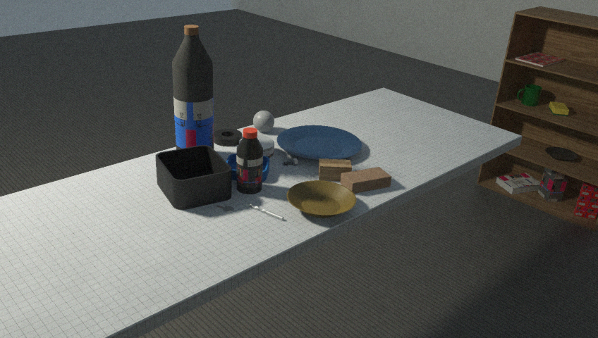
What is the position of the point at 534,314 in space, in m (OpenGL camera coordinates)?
(0.847, -0.523, -2.033)

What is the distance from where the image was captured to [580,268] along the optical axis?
230.2cm

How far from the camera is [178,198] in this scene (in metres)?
1.120

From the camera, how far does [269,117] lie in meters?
1.477

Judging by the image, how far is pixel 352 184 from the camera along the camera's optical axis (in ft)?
3.991

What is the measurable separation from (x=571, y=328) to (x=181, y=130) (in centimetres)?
154.6

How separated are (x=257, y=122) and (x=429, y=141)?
1.511 feet

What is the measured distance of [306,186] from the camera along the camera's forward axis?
1208 millimetres

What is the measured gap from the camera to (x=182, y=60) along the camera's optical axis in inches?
47.44

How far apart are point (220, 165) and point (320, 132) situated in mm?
380

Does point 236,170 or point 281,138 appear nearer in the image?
point 236,170

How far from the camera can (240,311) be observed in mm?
1963

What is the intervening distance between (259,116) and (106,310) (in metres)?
0.733

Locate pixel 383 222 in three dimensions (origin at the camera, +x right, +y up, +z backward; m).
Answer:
(0.382, -0.239, -2.541)

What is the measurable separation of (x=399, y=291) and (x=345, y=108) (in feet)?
2.608

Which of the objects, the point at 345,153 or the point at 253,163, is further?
the point at 345,153

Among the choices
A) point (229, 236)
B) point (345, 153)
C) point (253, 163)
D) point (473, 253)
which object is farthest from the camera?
point (473, 253)

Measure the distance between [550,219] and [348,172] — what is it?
1.761 meters

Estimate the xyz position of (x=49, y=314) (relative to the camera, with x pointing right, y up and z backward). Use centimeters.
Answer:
(-37.3, -21.7, -84.5)

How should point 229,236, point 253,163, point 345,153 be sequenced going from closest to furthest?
1. point 229,236
2. point 253,163
3. point 345,153

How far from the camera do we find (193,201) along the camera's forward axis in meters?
1.133

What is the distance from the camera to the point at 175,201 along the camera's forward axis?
112.5 cm
